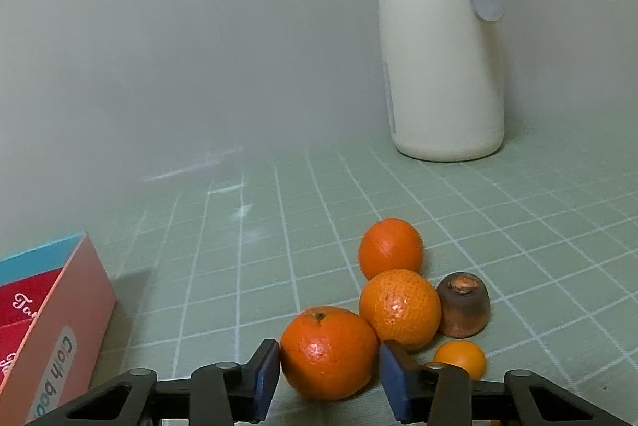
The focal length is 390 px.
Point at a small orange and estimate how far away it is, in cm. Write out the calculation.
Position in the image: (398, 302)
Endpoints: (376, 276), (429, 341)
Apparent size = √((429 - 376)² + (341 - 276)²) = 84 px
Physical size ≈ 3.7 cm
Distance = focal length × physical size / apparent size = 390 × 3.7 / 84 = 17.2 cm
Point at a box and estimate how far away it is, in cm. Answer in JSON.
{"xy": [7, 337], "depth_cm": 22.9}
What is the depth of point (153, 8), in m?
0.359
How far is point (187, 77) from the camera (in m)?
0.409
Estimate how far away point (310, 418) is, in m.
0.156
